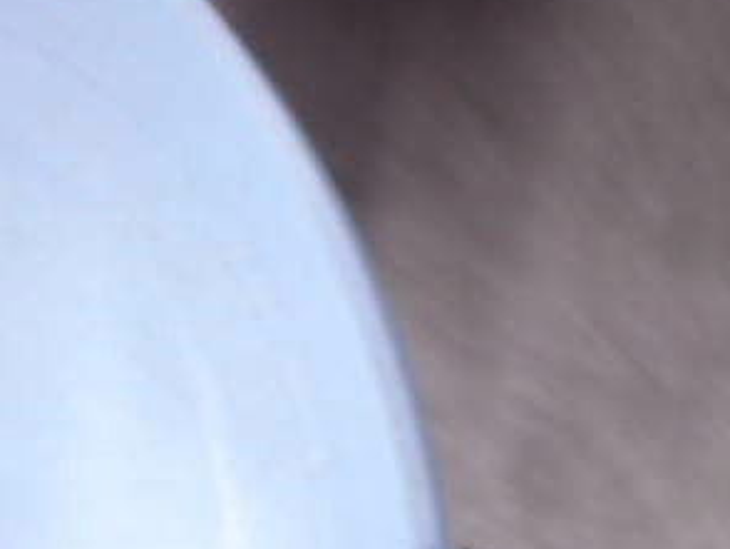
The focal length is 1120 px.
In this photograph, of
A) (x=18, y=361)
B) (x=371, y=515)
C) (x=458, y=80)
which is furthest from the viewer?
(x=458, y=80)

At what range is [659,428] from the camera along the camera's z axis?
245mm

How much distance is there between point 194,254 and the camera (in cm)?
16.8

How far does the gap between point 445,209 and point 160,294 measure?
11.5 centimetres

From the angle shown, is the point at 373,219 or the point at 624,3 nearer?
the point at 624,3

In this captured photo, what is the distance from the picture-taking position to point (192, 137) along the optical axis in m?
0.166

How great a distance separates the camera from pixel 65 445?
17.8cm

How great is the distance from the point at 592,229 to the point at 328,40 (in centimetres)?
8.4

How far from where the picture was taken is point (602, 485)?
0.251 meters

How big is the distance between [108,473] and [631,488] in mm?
125

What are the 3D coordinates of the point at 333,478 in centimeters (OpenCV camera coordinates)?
(-0.4, 2.9, 15.8)

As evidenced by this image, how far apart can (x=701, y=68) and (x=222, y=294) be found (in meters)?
0.129

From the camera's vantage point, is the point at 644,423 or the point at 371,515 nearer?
the point at 371,515

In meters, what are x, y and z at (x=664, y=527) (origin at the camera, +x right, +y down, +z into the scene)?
(0.067, 0.057, 0.244)

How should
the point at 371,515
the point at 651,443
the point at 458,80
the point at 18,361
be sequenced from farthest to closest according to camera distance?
the point at 458,80 → the point at 651,443 → the point at 18,361 → the point at 371,515

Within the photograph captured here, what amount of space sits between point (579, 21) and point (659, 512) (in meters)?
0.113

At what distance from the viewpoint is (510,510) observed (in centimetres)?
26.2

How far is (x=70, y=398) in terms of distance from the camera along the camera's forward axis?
177 mm

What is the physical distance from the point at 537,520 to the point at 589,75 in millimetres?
104

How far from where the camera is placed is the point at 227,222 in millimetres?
165

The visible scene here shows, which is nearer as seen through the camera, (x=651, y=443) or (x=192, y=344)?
(x=192, y=344)

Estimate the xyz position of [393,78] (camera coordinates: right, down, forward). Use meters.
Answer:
(0.007, -0.048, 0.279)

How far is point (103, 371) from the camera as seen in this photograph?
0.175 metres
